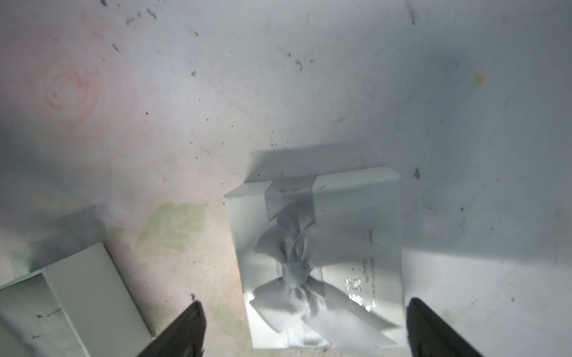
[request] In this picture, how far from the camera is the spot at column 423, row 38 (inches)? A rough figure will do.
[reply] 4 in
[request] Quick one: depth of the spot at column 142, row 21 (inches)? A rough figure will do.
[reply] 5 in
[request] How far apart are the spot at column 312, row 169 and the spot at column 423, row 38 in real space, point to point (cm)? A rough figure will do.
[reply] 8 cm
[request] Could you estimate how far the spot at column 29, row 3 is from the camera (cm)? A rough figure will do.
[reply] 13 cm
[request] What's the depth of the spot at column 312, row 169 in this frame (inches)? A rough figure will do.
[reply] 5 in
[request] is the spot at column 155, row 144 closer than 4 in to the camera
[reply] no
